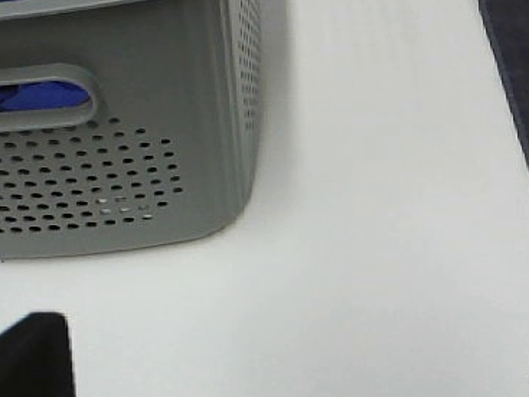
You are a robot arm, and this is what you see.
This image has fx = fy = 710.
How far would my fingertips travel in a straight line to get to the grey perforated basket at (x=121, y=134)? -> 0.251 meters
